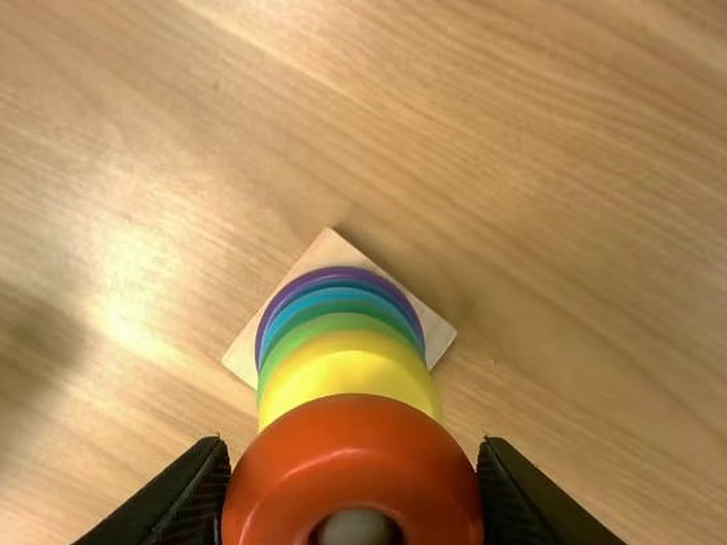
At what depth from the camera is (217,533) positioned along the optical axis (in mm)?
84

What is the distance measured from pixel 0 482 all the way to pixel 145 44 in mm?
240

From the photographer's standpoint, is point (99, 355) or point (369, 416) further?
point (99, 355)

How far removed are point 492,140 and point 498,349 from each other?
109 millimetres

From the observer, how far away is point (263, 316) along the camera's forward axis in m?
0.23

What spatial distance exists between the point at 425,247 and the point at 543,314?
0.07 meters

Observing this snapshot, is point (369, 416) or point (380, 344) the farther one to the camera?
point (380, 344)

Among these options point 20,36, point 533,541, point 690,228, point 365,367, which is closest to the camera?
point 533,541

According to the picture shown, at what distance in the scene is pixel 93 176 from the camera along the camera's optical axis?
26.0 centimetres

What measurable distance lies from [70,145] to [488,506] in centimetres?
26.3

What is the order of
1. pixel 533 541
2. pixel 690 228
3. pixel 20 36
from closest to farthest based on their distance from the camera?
pixel 533 541
pixel 20 36
pixel 690 228

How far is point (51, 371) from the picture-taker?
0.27m

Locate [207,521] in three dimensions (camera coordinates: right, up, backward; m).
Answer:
(-0.024, -0.039, -0.080)

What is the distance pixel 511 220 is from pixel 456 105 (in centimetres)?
6.6

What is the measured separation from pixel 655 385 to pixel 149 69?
0.31 m

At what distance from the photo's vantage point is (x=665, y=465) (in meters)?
0.29

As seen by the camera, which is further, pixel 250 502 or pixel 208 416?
pixel 208 416

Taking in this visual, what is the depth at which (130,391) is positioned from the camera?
10.56 inches

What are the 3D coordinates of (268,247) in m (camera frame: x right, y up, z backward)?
(-0.049, 0.013, -0.267)

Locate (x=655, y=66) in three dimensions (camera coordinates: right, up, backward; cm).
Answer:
(15.1, 10.7, -27.1)

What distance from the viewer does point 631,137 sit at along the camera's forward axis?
27.3cm

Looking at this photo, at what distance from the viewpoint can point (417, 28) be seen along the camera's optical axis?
0.26m

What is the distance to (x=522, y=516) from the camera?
0.230 ft
